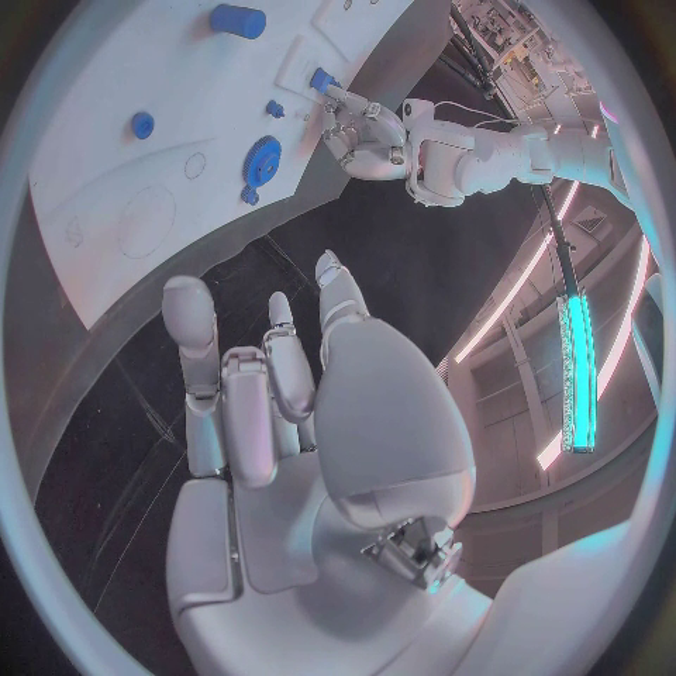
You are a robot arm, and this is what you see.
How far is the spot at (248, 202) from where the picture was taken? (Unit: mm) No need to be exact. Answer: Around 226 mm.
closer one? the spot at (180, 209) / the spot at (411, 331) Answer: Closer: the spot at (180, 209)
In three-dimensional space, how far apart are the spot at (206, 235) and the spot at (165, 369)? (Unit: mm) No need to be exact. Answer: It's about 582 mm.
